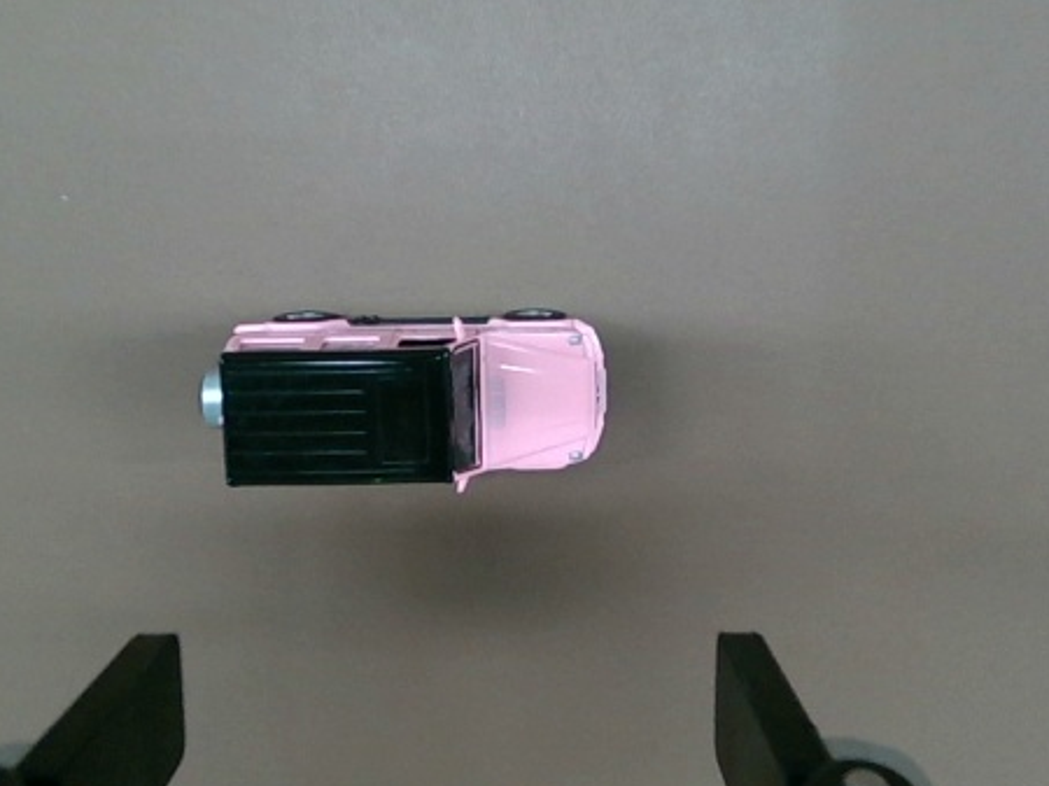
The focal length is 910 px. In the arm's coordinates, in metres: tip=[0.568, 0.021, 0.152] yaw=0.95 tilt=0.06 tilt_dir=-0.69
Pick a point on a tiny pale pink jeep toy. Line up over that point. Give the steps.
Tiny pale pink jeep toy: pixel (406, 406)
Spot straight below the gripper: (478, 443)
Error right in the picture ≈ -0.021 m
Error up in the picture ≈ 0.016 m
Picture right, in the arm's axes = (cos(yaw), sin(yaw)) = (cos(0.95), sin(0.95)) = (0.582, 0.813)
Picture up, in the arm's axes = (-sin(yaw), cos(yaw)) = (-0.813, 0.582)
Move = error right × picture right + error up × picture up = -0.021 × (0.582, 0.813) + 0.016 × (-0.813, 0.582) = (-0.025, -0.008) m
New position = tip + move = (0.568, 0.021) + (-0.025, -0.008) = (0.543, 0.013) m
Length of the move = √((-0.025)² + (-0.008)²) = 0.026 m
Lined up before moving (within 0.02 m)? 0.026 ≥ 0.02, so no
